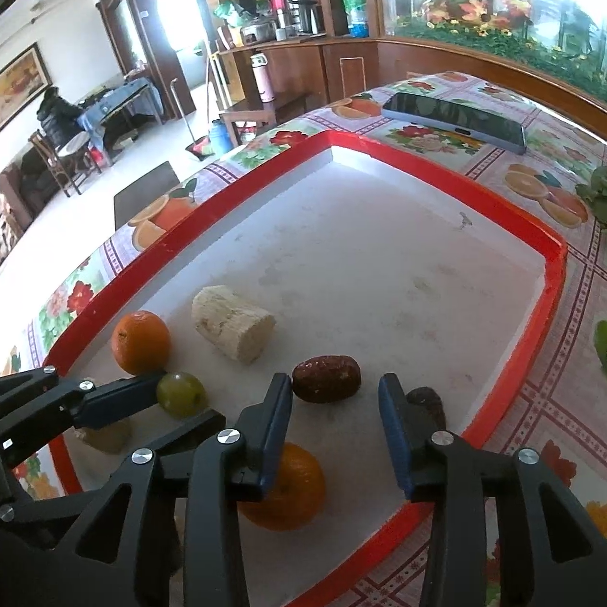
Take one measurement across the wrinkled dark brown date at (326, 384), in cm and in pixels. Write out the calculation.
Physical size ≈ 2.0 cm
Edge pixels: (323, 355), (329, 402)
Apparent size = √((329 - 323)² + (402 - 355)²) = 47 px
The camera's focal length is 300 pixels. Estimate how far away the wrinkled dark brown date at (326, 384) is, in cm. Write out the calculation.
Distance from the camera = focal length · physical size / apparent size = 300 · 2.0 / 47 = 12.8 cm
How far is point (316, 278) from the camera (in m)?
0.17
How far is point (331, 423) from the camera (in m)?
0.12
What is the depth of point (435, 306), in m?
0.15
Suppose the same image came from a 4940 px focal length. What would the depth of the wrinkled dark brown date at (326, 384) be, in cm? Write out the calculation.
Distance from the camera = focal length · physical size / apparent size = 4940 · 2.0 / 47 = 210.2 cm
